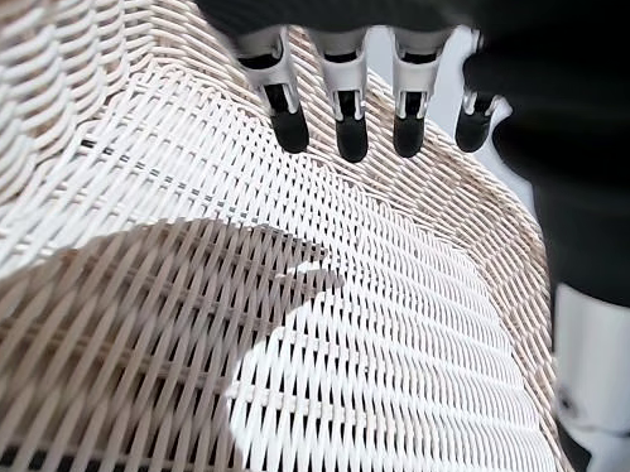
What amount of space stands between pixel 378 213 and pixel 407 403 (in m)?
0.132

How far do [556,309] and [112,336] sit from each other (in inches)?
4.40

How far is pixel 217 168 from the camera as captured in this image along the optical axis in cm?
19.4

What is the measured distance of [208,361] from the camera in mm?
128

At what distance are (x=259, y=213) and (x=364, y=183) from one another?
0.344ft

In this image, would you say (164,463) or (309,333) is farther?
(309,333)

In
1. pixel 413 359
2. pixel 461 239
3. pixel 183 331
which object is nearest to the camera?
pixel 183 331

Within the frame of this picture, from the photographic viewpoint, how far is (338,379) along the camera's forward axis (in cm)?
15.2

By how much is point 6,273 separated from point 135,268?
3.1 cm

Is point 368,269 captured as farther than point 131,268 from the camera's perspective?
Yes

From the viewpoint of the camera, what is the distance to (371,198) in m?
0.273

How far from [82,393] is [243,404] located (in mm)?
42

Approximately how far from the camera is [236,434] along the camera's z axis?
4.59 inches

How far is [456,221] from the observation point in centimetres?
30.2

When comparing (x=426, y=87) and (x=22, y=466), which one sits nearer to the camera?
(x=22, y=466)

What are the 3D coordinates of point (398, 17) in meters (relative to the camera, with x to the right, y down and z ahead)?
(0.015, -0.038, 0.070)

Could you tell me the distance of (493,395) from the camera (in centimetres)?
20.4

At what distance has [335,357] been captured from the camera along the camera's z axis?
0.158m

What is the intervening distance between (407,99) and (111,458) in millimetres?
134

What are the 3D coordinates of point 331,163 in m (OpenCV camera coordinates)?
(0.011, -0.047, 0.262)

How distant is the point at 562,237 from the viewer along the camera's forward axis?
0.055 m

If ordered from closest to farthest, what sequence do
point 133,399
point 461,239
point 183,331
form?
point 133,399, point 183,331, point 461,239

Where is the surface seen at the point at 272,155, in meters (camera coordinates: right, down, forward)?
(-0.024, -0.045, 0.231)
